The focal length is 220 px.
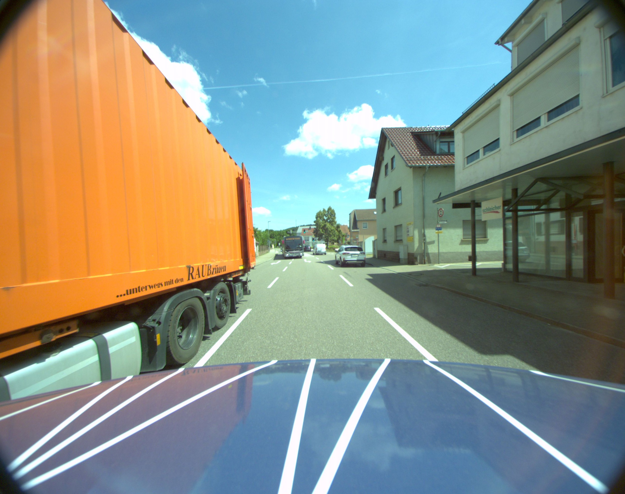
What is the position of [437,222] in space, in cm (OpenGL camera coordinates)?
(843, 183, -1498)

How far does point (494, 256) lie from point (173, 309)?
18717 mm

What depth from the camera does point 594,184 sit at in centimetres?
629

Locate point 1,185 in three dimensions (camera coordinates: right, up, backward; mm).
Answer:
(-1899, 387, -1334)

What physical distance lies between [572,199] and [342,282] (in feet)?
24.8

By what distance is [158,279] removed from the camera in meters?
2.65

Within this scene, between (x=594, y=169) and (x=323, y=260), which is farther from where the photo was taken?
(x=323, y=260)

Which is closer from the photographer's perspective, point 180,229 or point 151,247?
point 151,247

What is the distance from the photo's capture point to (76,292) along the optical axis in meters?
1.72

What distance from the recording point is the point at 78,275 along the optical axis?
1.75m

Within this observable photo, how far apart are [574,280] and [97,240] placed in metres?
12.0

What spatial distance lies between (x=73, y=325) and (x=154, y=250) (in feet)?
3.63

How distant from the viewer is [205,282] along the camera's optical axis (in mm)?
3838

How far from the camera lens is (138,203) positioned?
7.85 ft

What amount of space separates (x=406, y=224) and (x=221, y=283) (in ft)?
48.0

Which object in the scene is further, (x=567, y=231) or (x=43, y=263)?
(x=567, y=231)

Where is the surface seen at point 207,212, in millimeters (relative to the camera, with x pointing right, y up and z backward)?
(-1964, 681, -4048)

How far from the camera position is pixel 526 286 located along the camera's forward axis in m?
7.66

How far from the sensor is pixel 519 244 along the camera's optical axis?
9.22 m

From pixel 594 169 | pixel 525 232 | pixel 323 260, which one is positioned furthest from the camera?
pixel 323 260

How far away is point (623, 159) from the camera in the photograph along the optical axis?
14.9ft

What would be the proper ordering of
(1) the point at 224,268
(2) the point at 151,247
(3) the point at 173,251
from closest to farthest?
(2) the point at 151,247 < (3) the point at 173,251 < (1) the point at 224,268

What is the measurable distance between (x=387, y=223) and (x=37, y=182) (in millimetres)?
20854
